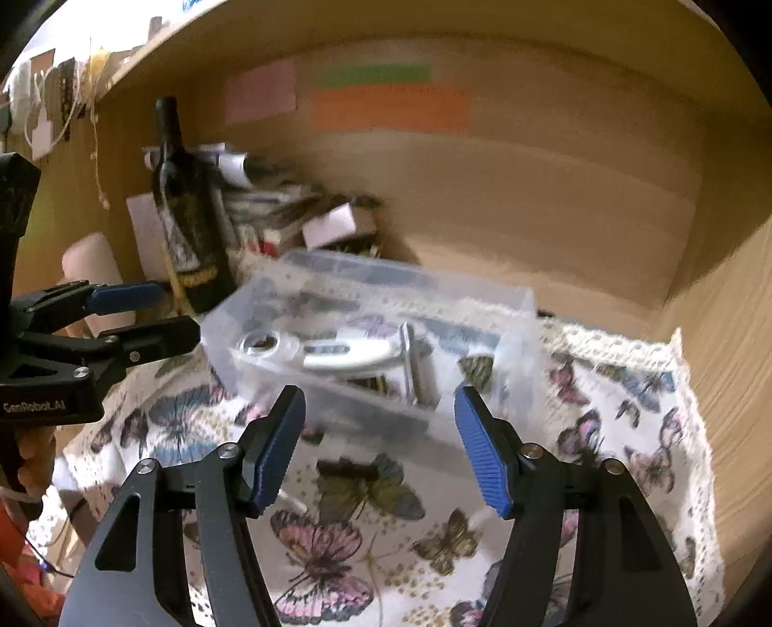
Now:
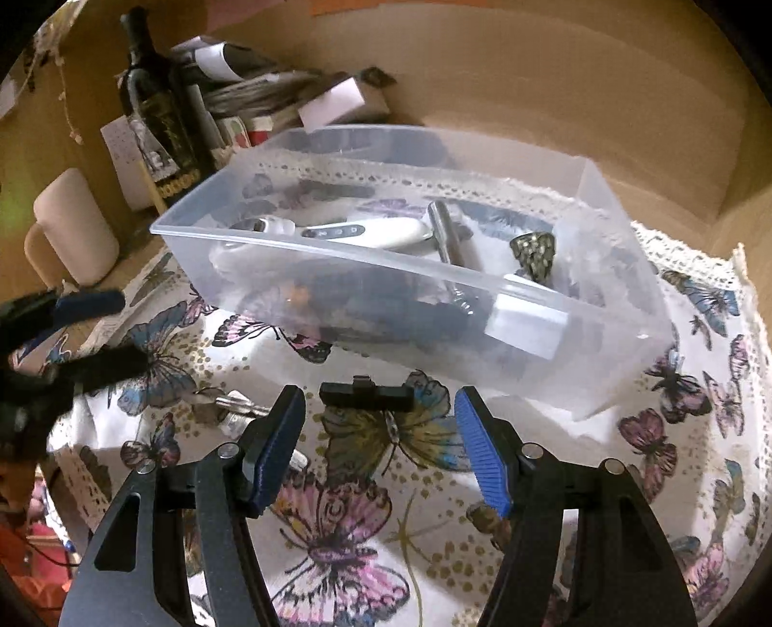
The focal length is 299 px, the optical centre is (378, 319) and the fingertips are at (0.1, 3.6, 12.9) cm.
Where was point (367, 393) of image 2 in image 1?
[348, 467]
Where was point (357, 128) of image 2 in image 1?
[347, 260]
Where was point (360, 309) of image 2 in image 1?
[343, 410]
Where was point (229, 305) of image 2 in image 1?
[246, 394]
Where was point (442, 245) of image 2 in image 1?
[406, 361]
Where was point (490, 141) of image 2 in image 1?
[451, 274]
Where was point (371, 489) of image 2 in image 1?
[349, 528]
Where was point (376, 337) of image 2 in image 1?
[354, 431]
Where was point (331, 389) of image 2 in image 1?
[324, 465]
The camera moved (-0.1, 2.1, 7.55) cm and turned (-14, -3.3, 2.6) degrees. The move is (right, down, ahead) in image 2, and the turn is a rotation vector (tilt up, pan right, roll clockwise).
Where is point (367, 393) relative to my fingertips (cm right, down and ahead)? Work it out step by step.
In image 1: (348, 467)
Lens distortion: small
Corrected for the turn = (348, 467) rotated by (14, 3.3, -2.6) degrees = (372, 385)
Shift in y = 385 - 393 = -8 px, too small to triangulate
Depth ~ 13.1 cm
Right of the camera = (x - centre x) * depth / focal length = (367 - 378) * 13.1 / 299 = -0.5 cm
Down from the camera = (y - centre y) * depth / focal length = (393 - 319) * 13.1 / 299 = 3.2 cm
From the fingertips = (right, down, depth) - fingertips = (-0.5, 3.2, 13.1) - (0.1, 3.6, 12.9) = (-0.6, -0.4, 0.2) cm
Would the fingertips close on that exact spot? yes
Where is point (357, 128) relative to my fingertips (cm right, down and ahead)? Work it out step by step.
In image 1: (347, 260)
Lens distortion: too large to triangulate
Depth ~ 20.2 cm
Right of the camera ~ -1.7 cm
Down from the camera ~ -15.3 cm
From the fingertips = (right, down, depth) - fingertips = (-1.7, -15.3, 20.2) - (0.1, 3.6, 12.9) = (-1.8, -18.9, 7.3) cm
Would the fingertips close on that exact spot? no
